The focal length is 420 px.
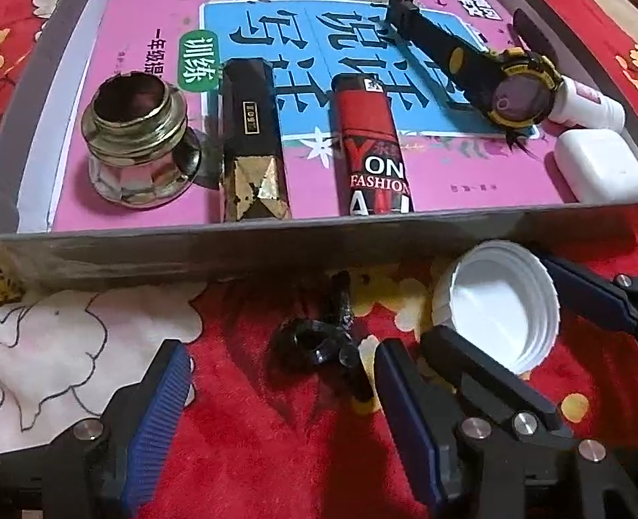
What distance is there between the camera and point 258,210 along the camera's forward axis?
0.398 ft

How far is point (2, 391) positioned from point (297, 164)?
134 millimetres

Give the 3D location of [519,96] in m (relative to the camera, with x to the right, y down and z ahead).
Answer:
(0.094, -0.073, 0.163)

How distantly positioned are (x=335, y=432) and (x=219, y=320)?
0.05 meters

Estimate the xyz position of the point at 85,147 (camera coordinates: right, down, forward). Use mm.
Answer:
(-92, -44, 140)

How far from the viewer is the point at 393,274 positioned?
0.483 ft

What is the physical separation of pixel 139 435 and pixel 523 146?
19.7cm

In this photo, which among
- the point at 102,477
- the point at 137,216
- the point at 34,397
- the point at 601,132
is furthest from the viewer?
the point at 601,132

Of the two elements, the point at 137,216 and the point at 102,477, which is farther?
the point at 137,216

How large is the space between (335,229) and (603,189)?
0.14 meters

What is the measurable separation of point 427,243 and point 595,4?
0.49 metres

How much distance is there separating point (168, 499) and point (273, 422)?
41 millimetres

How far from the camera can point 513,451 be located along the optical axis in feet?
0.23

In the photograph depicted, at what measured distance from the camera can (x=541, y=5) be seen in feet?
0.73

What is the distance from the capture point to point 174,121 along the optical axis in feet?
0.39

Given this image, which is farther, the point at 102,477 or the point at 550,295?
the point at 550,295

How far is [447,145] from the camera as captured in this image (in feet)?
0.56

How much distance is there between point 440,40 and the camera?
17.7 centimetres

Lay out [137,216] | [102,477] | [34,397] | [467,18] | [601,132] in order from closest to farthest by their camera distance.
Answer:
1. [102,477]
2. [34,397]
3. [137,216]
4. [601,132]
5. [467,18]

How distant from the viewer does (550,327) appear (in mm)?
137

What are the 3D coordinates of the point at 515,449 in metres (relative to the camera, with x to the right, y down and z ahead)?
(0.040, 0.038, 0.070)

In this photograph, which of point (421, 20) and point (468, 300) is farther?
point (421, 20)

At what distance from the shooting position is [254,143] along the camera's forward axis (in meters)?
0.13
